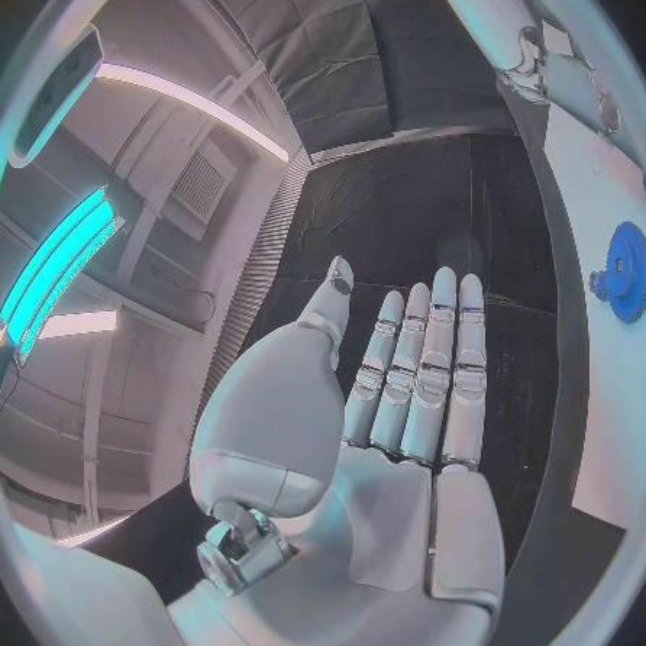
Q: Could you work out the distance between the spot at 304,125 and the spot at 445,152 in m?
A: 0.89 m
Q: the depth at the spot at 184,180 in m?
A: 1.54 m
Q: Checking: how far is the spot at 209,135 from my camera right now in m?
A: 1.58 m
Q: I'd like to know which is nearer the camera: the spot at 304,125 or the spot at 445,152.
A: the spot at 445,152
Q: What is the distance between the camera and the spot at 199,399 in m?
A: 1.63 m
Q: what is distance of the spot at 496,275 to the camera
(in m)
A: 0.51 m
